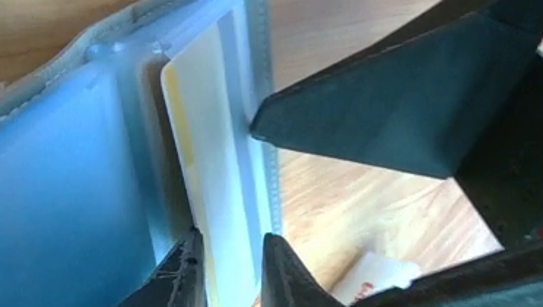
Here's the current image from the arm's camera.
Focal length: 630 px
depth from camera for point [133, 10]
A rough figure will do. Don't use digits. fifteen centimetres
Need depth of point [57, 108] from the camera. A rough figure will do. Don't use digits. eleven centimetres
Which is the more faraway one, point [92, 47] or point [349, 180]? point [349, 180]
Has point [524, 293] got more than 15 centimetres of space between it and the camera? (Y/N) N
How much distance separates the camera from point [101, 282]? A rough figure will do. Don't use digits. twelve centimetres
how far is point [101, 282] from point [92, 47] in real life
A rough figure will do. Don't use digits. five centimetres
how far away is point [372, 110] from the camera in this shot
A rough figure will do. Don't use digits. nineteen centimetres
